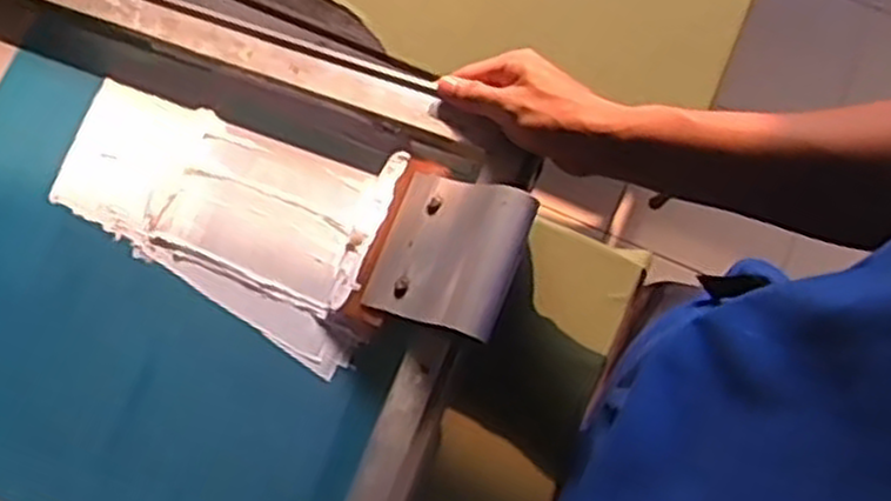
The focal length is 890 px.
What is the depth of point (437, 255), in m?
0.59
